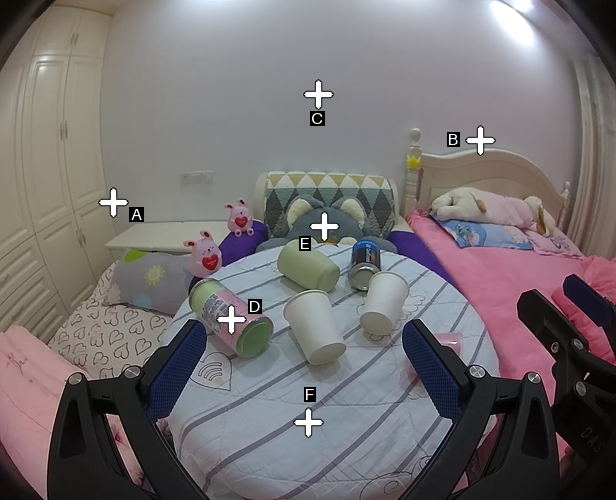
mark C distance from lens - 1.06 meters
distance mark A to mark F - 2.09 meters
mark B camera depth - 1.05 meters
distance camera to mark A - 1.46 meters
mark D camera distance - 0.29 meters
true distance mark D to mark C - 1.22 meters
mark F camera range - 0.22 meters
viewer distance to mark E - 1.04 meters
